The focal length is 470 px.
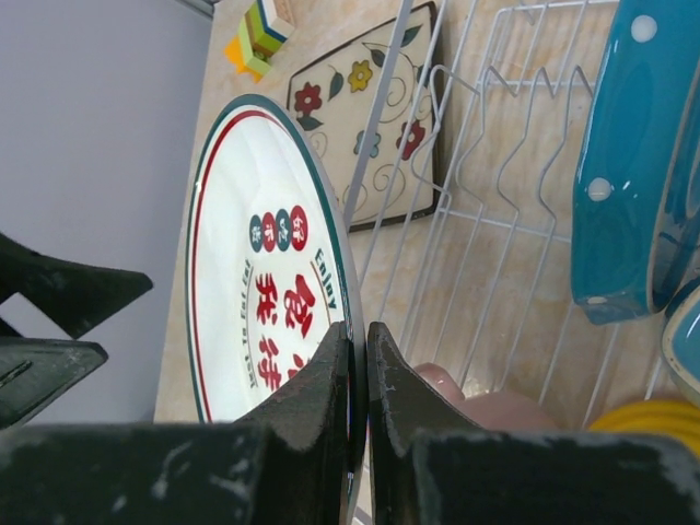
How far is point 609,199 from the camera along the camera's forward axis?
153mm

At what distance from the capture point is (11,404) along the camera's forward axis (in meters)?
0.257

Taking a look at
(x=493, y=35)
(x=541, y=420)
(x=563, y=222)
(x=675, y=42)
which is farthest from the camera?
(x=493, y=35)

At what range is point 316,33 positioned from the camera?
0.590 metres

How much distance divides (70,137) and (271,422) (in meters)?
0.774

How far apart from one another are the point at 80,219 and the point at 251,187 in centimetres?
60.8

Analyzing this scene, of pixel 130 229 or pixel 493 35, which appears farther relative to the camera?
pixel 130 229

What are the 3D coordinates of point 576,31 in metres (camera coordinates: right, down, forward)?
(0.177, -0.180, 0.358)

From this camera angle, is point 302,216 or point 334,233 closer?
point 334,233

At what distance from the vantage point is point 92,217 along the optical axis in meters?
0.732

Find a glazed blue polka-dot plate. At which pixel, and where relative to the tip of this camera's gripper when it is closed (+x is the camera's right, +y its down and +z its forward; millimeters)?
(654, 142), offset (92, -59, -7)

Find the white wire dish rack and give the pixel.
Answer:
[457, 132]

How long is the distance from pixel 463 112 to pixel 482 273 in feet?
0.488

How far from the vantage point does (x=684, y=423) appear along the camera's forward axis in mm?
242

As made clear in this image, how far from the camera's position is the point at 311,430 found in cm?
7.0

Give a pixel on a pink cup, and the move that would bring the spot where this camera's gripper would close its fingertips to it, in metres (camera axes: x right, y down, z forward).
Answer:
(479, 400), offset (0.081, 0.069, 0.156)

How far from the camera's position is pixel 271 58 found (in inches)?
25.69

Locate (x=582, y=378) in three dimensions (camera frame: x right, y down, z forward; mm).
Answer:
(163, 82, 322)

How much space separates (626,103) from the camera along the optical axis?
0.466 ft

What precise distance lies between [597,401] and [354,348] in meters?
0.265
